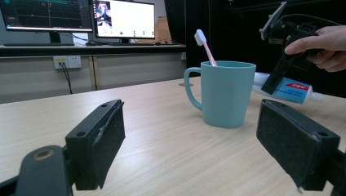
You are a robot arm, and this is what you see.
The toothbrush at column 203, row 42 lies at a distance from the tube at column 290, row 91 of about 19 cm.
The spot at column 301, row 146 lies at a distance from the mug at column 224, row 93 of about 20 cm.
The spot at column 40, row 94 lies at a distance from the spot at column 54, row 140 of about 120 cm.
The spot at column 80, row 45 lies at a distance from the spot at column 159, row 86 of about 97 cm.
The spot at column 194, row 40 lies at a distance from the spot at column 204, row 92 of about 118 cm.
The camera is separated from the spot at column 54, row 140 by 25 cm.
